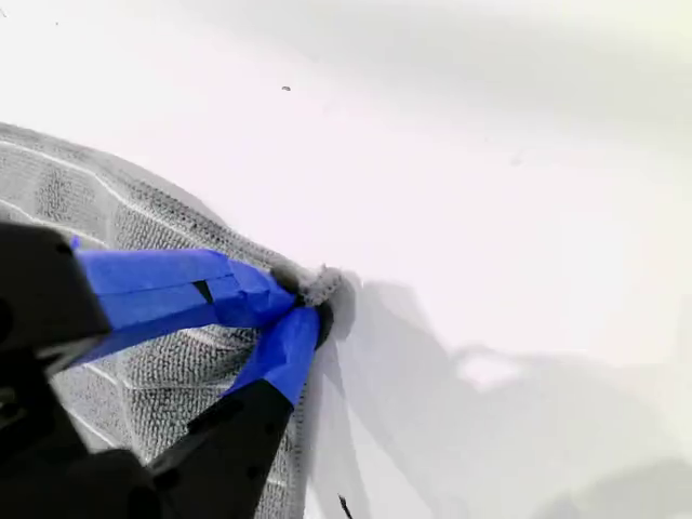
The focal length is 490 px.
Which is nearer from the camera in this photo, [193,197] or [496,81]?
[496,81]

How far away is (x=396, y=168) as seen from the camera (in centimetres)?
13.1

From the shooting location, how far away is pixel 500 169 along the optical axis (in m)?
0.12

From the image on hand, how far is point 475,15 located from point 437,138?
0.03 metres

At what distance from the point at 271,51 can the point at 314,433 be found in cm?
11.8

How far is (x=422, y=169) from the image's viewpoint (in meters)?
0.13

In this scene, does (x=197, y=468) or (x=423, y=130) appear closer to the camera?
(x=197, y=468)

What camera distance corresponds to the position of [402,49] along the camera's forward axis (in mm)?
128

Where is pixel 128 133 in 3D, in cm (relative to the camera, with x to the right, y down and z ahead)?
(-8.4, -4.7, 18.5)

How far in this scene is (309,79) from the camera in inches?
5.62

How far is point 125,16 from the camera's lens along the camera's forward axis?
18.2 centimetres

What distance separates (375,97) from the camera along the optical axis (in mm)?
133

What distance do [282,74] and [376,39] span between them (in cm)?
3.2

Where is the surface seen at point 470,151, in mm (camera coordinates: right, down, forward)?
(30, -27, 121)

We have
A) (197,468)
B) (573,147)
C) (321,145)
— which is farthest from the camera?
(321,145)

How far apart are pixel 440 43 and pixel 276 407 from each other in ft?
0.31

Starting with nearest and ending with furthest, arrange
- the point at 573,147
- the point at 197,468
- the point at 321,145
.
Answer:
1. the point at 197,468
2. the point at 573,147
3. the point at 321,145

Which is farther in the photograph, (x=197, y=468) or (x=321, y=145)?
(x=321, y=145)

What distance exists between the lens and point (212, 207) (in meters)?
0.16

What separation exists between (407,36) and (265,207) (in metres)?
0.06

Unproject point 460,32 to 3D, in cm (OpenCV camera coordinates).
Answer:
(2.7, -5.6, 12.0)

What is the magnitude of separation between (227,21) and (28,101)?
120mm

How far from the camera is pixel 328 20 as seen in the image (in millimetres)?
138
